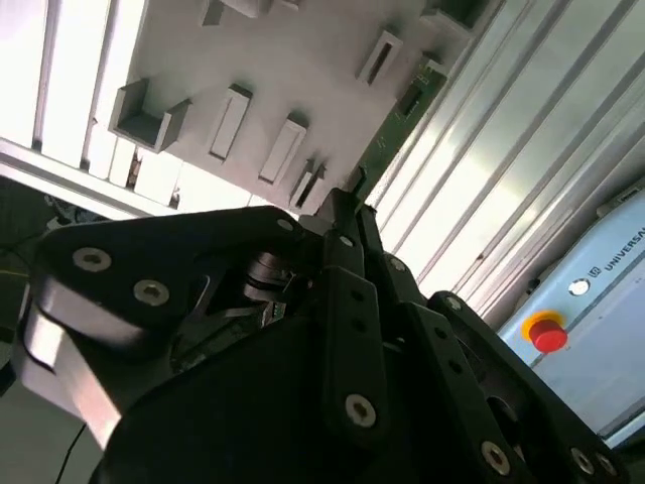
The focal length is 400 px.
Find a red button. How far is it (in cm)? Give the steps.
Position in the image: (547, 337)
Edges: (541, 321), (555, 350)
Apparent size = √((555 - 541)² + (350 - 321)²) = 32 px
Actual size ≈ 2.8 cm
Depth = focal length · actual size / apparent size = 400 · 2.8 / 32 = 35.0 cm
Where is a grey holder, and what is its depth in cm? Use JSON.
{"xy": [153, 133], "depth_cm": 29.7}
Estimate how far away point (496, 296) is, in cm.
40.2
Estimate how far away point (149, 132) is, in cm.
29.6
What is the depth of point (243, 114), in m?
0.30
